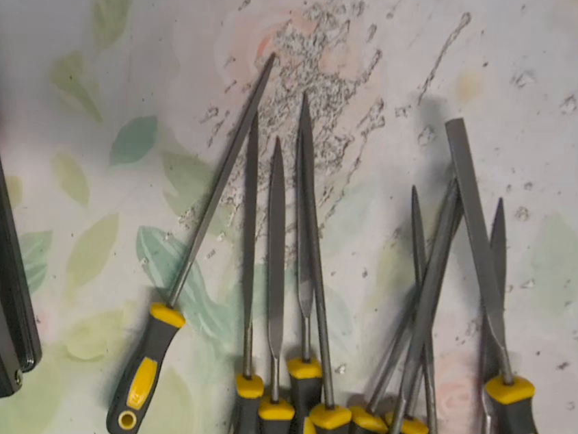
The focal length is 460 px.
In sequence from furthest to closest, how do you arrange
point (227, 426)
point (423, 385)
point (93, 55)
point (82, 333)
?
point (423, 385)
point (227, 426)
point (82, 333)
point (93, 55)

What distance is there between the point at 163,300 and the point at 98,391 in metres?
0.052

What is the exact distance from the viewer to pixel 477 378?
263 mm

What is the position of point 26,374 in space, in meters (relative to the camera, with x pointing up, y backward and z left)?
(-0.071, -0.197, 0.122)

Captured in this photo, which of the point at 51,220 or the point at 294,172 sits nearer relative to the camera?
the point at 51,220

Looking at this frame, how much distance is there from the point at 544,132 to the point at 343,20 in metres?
0.103

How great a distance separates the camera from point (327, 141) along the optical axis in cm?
22.0

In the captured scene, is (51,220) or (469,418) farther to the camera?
(469,418)

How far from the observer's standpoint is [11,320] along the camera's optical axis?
7.24 inches

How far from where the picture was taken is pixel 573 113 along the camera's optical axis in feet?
0.821

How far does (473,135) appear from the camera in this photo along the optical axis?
0.782ft

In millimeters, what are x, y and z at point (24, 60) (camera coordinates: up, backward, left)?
(63, -172, 112)

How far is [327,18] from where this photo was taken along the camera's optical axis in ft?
0.686

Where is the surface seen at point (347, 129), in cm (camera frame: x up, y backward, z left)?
(3.7, -22.1, -2.3)

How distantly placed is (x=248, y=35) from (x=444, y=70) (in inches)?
3.47

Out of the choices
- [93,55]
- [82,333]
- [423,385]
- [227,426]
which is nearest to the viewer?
[93,55]

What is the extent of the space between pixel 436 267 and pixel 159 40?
0.158 metres

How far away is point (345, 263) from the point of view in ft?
0.767

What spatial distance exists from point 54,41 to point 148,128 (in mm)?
54

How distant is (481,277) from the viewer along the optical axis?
0.240 metres

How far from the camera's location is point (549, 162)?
252 millimetres

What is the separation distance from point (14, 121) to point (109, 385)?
0.124 m

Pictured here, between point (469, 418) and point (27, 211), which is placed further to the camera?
point (469, 418)
